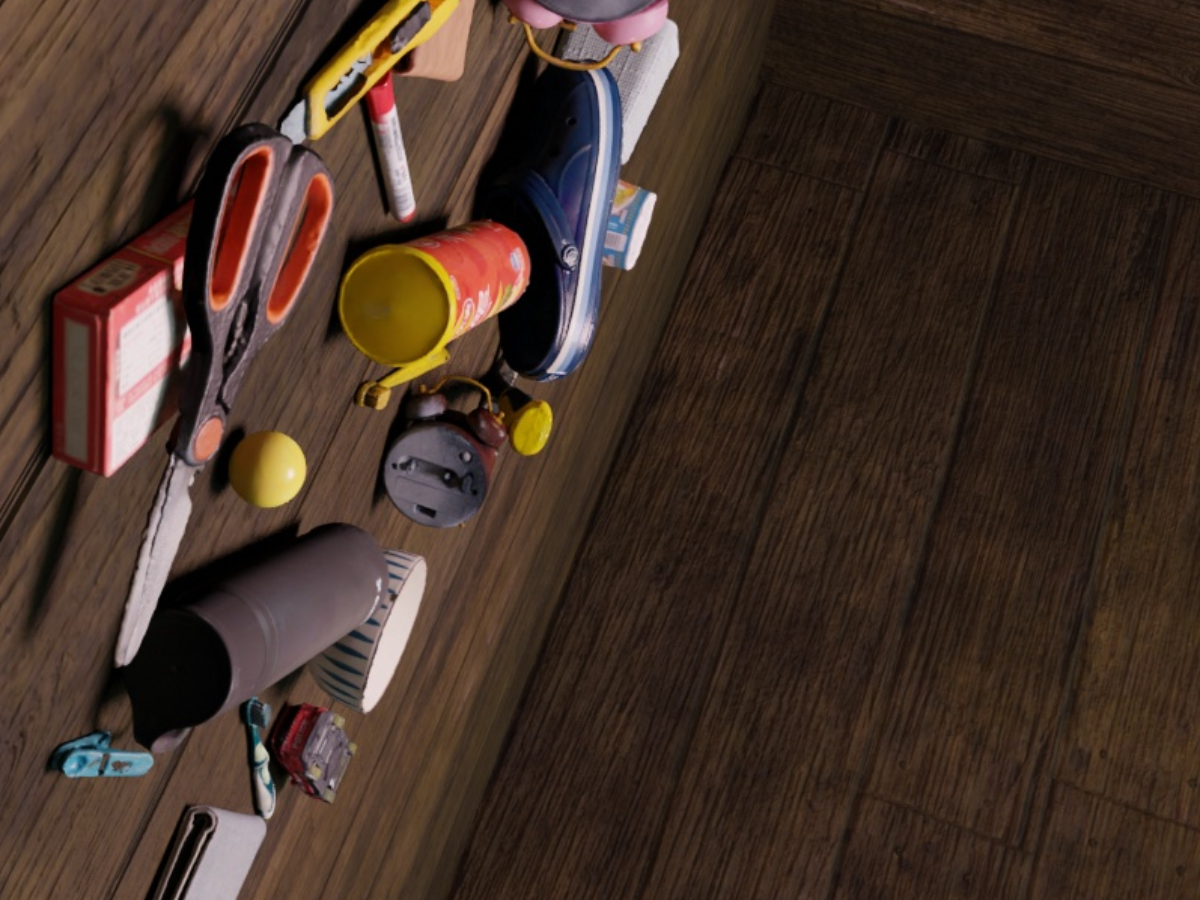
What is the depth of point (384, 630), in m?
0.942
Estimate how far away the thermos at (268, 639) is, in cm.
77.2
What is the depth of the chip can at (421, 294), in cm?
89.4
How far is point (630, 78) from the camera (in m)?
1.120
